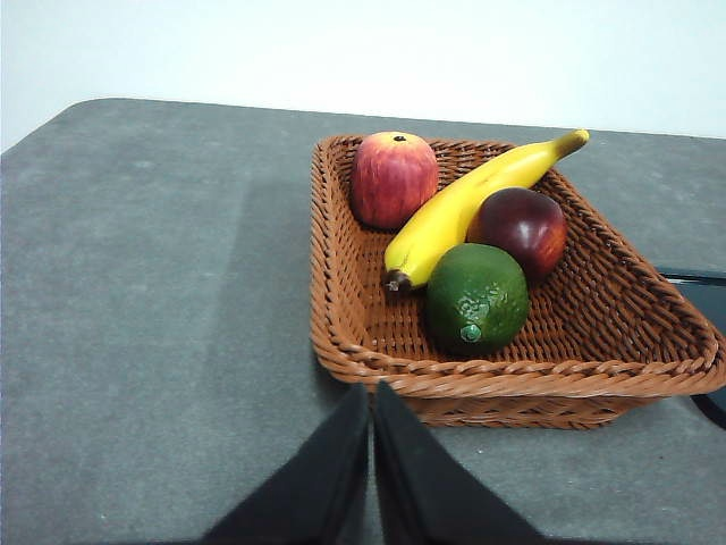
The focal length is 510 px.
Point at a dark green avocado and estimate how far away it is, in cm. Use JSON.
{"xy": [477, 299], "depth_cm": 26.8}
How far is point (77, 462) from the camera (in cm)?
22.6
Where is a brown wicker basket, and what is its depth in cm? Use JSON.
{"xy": [339, 340], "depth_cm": 21.7}
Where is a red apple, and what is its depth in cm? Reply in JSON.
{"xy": [393, 179], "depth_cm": 37.4}
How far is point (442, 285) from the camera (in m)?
0.284
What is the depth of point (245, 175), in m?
0.501
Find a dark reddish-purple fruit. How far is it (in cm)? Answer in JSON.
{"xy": [525, 227], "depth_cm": 32.6}
